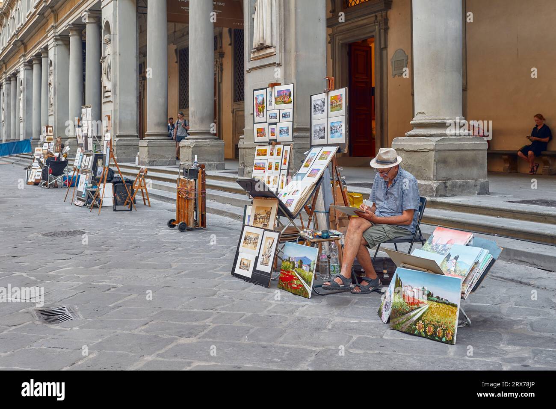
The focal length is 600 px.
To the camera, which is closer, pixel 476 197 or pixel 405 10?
pixel 476 197

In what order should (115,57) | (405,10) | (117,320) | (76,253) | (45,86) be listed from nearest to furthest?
(117,320), (76,253), (405,10), (115,57), (45,86)

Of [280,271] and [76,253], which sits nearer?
[280,271]

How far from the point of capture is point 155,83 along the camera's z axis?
657 inches

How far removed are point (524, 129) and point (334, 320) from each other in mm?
9376

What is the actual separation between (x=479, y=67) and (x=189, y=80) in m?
6.51

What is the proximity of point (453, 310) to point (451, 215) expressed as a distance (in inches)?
129

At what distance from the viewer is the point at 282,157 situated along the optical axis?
6.30 meters

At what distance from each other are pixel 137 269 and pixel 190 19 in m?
9.22

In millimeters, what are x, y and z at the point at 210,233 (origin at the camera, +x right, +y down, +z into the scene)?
(-935, 395, 8219)

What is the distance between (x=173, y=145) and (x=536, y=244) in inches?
492

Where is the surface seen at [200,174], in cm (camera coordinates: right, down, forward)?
(-109, -43, 844)

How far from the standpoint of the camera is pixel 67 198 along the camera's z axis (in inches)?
525

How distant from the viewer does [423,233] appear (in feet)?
21.1

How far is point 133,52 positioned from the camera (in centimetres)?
1880

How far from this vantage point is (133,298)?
15.7ft

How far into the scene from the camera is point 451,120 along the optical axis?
7.67 metres

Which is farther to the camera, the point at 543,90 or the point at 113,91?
the point at 113,91

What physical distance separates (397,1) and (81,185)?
8.74 metres

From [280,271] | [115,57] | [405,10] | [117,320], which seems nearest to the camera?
[117,320]

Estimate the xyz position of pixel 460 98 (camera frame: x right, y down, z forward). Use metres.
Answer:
(2.42, -1.41, 7.90)

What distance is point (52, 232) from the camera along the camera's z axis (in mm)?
8391

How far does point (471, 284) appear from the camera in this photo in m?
3.90
